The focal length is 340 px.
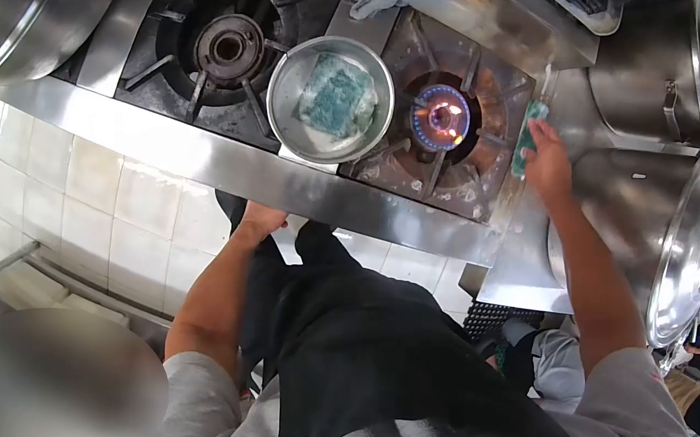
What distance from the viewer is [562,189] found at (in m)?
0.47

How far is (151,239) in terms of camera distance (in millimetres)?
1216

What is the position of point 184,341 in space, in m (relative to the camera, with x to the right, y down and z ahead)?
(-0.195, 0.145, 0.342)

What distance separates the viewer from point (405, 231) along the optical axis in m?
0.58

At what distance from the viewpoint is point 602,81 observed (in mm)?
540

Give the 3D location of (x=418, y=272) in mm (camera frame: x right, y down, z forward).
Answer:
(296, 238, 1441)

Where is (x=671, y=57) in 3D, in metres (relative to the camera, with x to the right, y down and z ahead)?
(0.561, -0.274, 0.336)

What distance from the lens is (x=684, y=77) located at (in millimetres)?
325

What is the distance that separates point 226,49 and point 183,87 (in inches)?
4.32

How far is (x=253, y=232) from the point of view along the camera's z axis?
0.55 metres

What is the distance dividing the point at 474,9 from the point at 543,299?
66.9 cm

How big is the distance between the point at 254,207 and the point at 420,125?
33.8cm

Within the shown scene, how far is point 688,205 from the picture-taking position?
12.94 inches

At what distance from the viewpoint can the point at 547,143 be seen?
49.7 centimetres

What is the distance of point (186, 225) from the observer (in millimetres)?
1227
